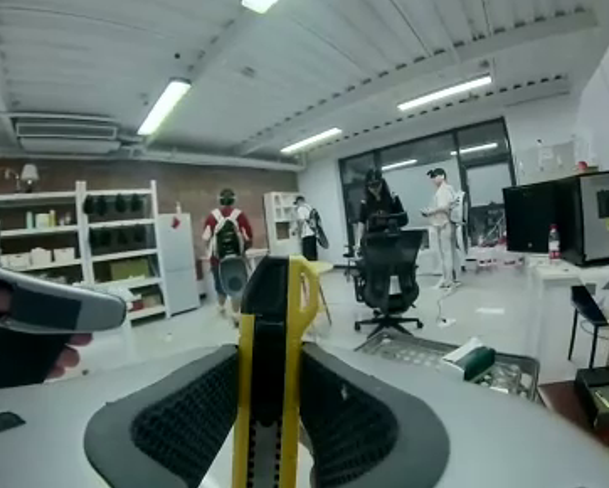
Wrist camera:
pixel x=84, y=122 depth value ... 2207 millimeters.
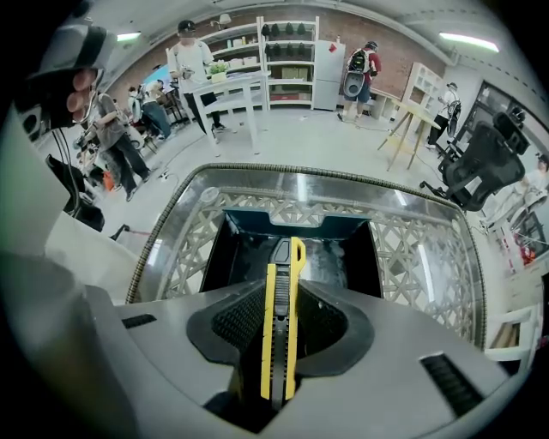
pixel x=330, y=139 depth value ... 1545 millimeters.
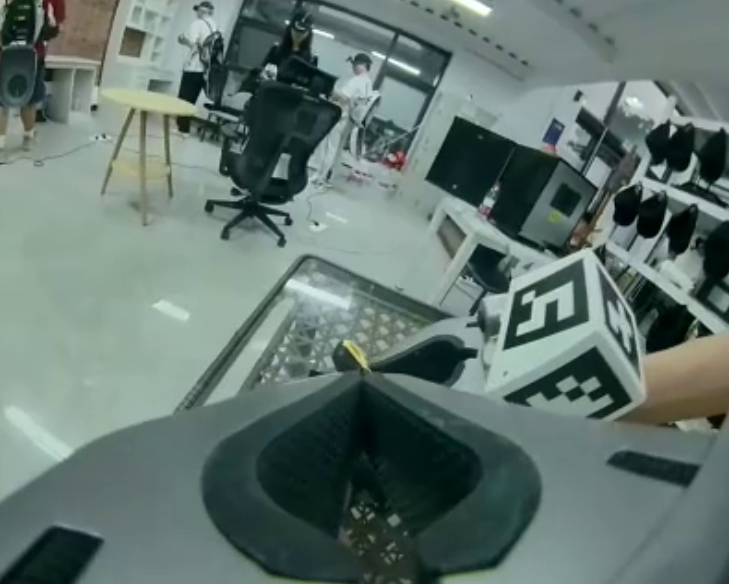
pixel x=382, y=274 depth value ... 2086 millimeters.
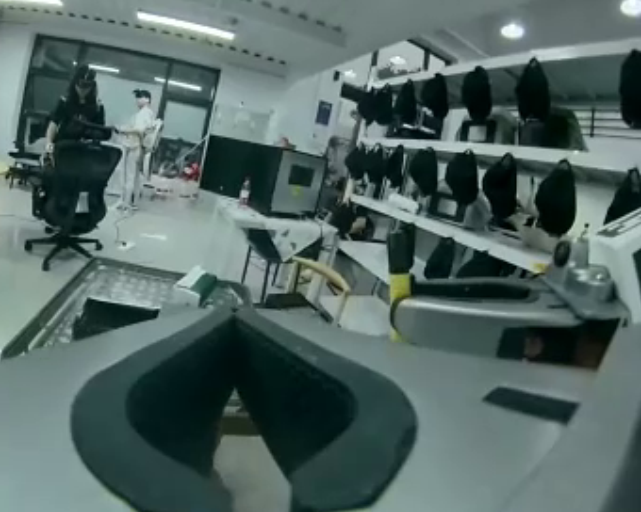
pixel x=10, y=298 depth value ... 1102 millimeters.
